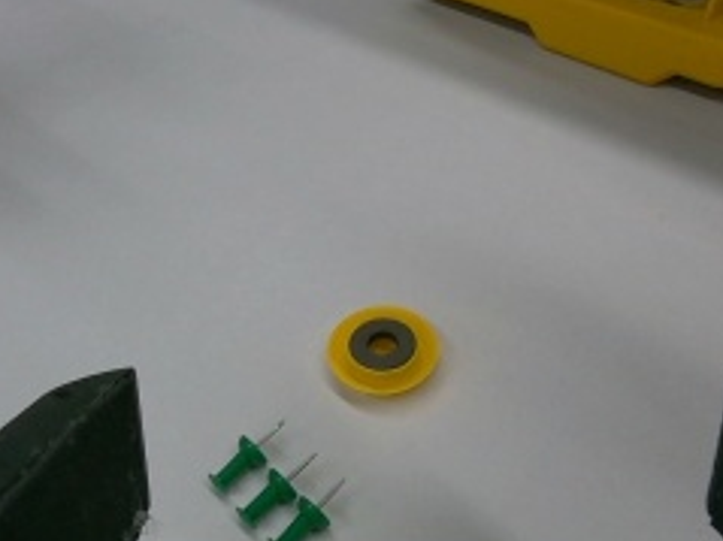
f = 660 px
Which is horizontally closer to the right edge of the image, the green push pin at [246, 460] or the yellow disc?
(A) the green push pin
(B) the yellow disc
(B) the yellow disc
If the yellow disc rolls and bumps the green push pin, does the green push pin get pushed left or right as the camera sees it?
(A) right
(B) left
(B) left
